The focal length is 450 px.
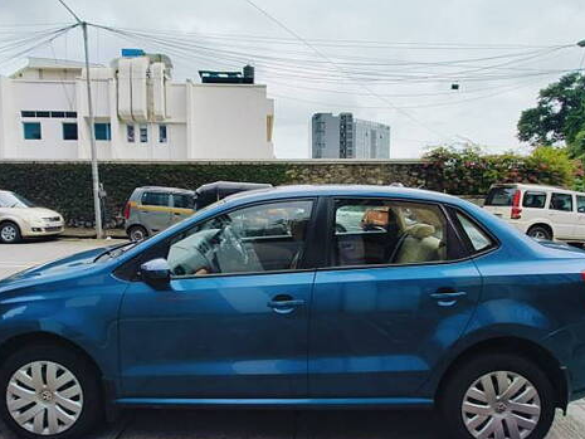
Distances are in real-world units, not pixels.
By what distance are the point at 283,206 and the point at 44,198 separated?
1672 cm

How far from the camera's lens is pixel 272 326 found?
264cm

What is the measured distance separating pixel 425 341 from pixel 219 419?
153cm

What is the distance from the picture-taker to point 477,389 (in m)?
2.68

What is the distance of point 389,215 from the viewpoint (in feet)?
10.1

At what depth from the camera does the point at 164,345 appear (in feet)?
8.77

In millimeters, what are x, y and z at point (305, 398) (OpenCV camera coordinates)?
(75, 1075, 2696)

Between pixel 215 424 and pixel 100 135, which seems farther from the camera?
pixel 100 135

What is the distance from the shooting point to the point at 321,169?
57.6ft

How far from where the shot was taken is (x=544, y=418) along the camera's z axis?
266cm

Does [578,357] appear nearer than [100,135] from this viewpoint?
Yes

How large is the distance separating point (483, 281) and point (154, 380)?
2.06 meters

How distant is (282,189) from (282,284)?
799 millimetres

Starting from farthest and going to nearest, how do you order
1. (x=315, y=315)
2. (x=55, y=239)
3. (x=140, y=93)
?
(x=140, y=93), (x=55, y=239), (x=315, y=315)

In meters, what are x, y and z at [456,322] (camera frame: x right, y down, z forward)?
(0.96, 0.61, 2.63)

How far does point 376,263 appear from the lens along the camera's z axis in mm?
2800

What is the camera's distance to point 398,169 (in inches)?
683

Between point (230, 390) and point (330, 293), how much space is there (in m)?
0.83

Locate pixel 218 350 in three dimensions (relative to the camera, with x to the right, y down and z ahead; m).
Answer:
(-0.44, 0.78, 2.67)

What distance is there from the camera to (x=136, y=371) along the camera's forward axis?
2.70m

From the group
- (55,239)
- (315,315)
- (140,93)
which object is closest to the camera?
(315,315)

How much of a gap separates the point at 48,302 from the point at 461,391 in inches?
99.5
